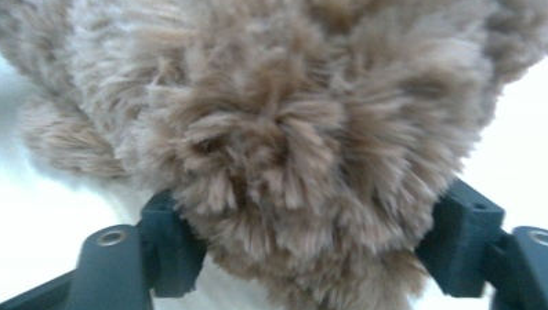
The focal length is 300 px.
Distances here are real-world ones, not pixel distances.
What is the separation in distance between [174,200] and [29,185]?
0.456ft

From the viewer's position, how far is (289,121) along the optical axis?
0.067 m

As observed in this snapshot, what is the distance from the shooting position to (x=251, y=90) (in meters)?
0.068

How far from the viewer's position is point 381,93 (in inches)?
2.56

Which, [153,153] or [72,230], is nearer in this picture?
[153,153]

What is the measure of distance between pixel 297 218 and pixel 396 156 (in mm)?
27

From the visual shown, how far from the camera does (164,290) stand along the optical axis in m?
0.078

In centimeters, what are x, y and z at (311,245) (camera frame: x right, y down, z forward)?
(0.9, 2.2, 7.4)

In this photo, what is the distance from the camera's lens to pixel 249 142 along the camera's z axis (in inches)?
2.75

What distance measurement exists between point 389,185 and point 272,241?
0.032 m

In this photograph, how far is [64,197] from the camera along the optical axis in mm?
159

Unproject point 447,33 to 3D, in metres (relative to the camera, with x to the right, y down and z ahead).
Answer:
(0.036, -0.025, 0.062)

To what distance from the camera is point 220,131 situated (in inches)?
2.76

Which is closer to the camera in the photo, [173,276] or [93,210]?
[173,276]

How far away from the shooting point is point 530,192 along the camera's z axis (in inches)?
5.77

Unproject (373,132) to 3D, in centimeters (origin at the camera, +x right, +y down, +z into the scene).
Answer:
(2.2, -0.5, 6.6)

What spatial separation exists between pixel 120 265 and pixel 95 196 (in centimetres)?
12.2

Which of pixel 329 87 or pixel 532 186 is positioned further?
pixel 532 186

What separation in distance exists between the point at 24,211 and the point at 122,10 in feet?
0.433

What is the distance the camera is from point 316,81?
6.7cm

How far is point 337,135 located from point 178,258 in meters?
0.050
